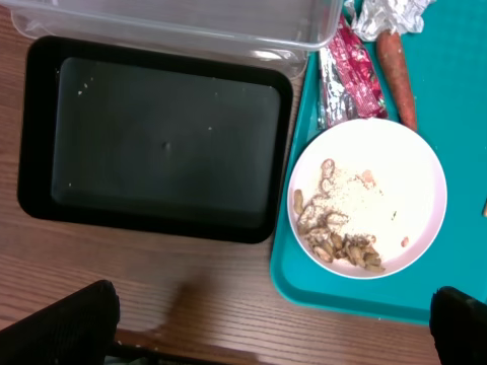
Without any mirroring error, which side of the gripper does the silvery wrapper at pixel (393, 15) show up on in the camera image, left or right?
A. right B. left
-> A
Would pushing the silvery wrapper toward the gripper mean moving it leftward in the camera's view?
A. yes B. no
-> A
